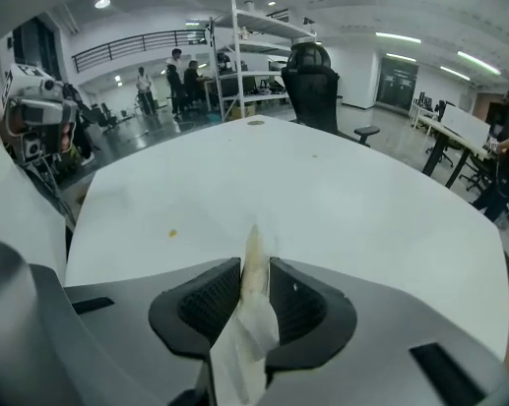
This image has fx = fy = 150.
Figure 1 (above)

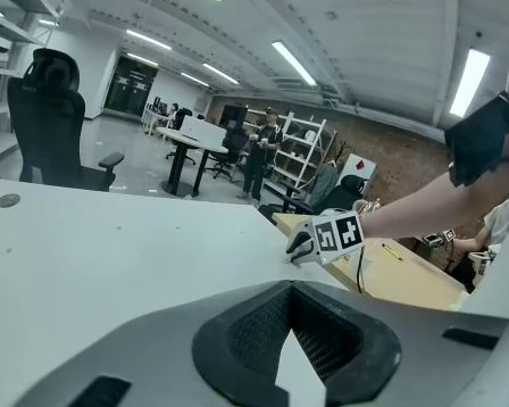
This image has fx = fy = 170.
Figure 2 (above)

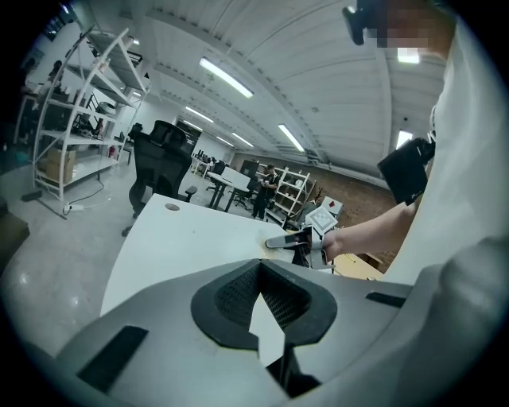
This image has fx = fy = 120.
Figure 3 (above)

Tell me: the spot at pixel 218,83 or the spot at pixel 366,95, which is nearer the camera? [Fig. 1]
Looking at the spot at pixel 218,83 and the spot at pixel 366,95, what sits nearer the lens is the spot at pixel 218,83.
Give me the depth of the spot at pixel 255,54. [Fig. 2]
The camera sees the spot at pixel 255,54 at a depth of 3.12 m.
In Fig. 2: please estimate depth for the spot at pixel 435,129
Measured from the camera, the spot at pixel 435,129 is 1.84 m away.
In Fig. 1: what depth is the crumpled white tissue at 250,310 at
Along the camera's viewing axis, the crumpled white tissue at 250,310 is 0.11 m out.
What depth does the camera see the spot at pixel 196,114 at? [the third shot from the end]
The camera's distance to the spot at pixel 196,114 comes out to 3.01 m.
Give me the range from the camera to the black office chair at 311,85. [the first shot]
The black office chair at 311,85 appears at a camera distance of 0.63 m.
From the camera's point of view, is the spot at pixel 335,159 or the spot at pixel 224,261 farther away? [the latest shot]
Between the spot at pixel 224,261 and the spot at pixel 335,159, the more distant from the lens is the spot at pixel 335,159.
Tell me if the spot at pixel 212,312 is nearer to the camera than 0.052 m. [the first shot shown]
No.
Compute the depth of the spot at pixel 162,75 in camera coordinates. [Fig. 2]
In camera coordinates, the spot at pixel 162,75 has a depth of 4.68 m.
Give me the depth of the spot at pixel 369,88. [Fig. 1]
The camera's distance to the spot at pixel 369,88 comes out to 3.54 m.
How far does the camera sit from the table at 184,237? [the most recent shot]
Judging by eye, the table at 184,237 is 0.30 m from the camera.
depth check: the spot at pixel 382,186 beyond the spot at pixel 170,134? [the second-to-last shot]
Yes.
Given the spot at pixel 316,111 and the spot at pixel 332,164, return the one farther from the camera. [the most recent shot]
Measured from the camera, the farther of the spot at pixel 316,111 and the spot at pixel 332,164 is the spot at pixel 332,164.
